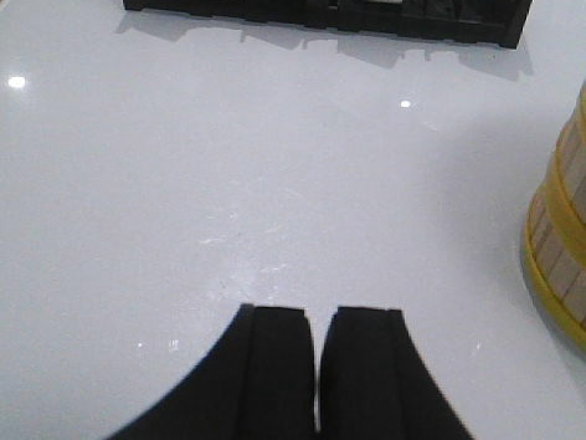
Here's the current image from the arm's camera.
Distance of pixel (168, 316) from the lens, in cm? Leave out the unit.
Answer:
39.1
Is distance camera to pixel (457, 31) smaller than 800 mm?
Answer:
Yes
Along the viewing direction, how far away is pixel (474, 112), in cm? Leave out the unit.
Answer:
54.1
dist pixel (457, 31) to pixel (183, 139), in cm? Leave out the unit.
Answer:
30.1
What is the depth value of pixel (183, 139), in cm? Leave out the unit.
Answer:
50.4
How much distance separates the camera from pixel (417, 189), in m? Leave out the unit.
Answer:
0.474
